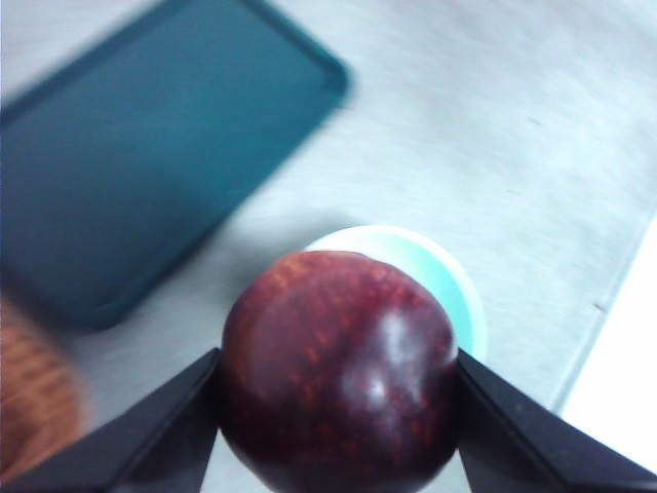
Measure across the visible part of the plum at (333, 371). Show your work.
Actual size: about 5.2 cm
Endpoints: (220, 371), (454, 371)
Size in pixels = 454 - 220 = 234 px
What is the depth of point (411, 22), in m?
0.41
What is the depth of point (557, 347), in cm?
33.7
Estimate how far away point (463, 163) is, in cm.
37.3
